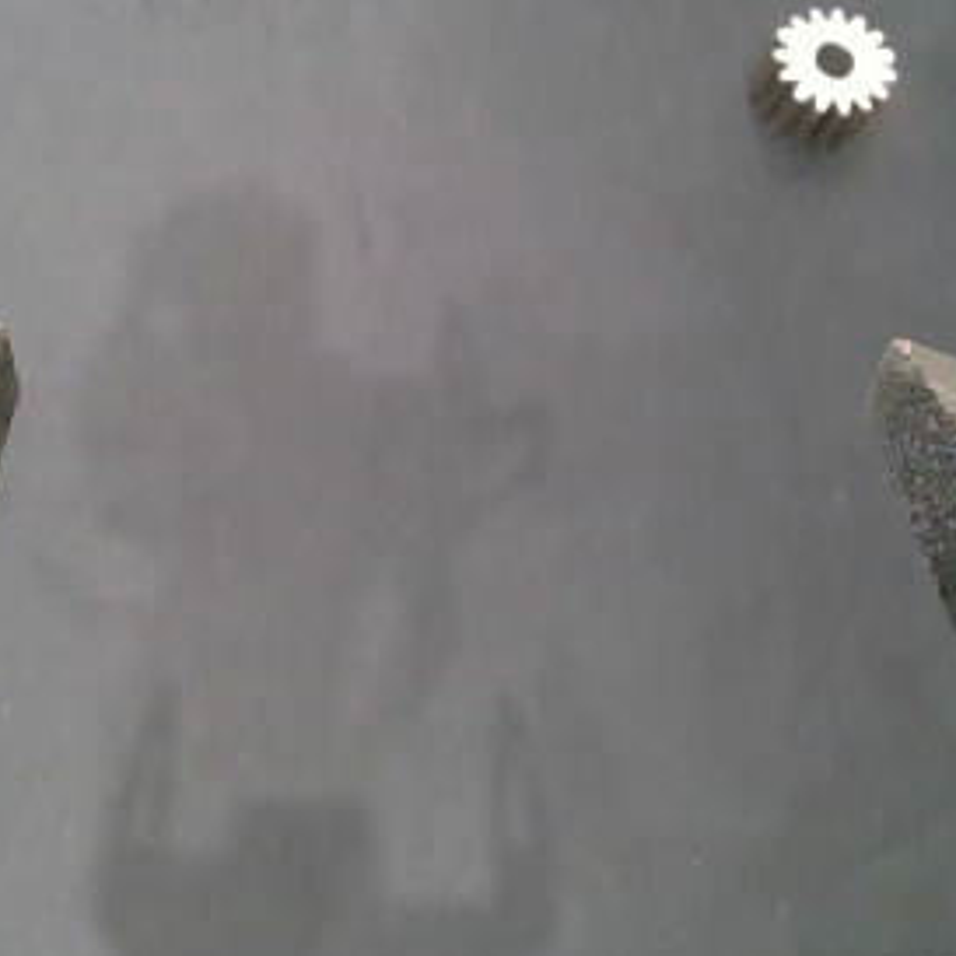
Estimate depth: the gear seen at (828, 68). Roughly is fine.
Around 40 centimeters.

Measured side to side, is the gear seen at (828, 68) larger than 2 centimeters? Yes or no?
Yes.

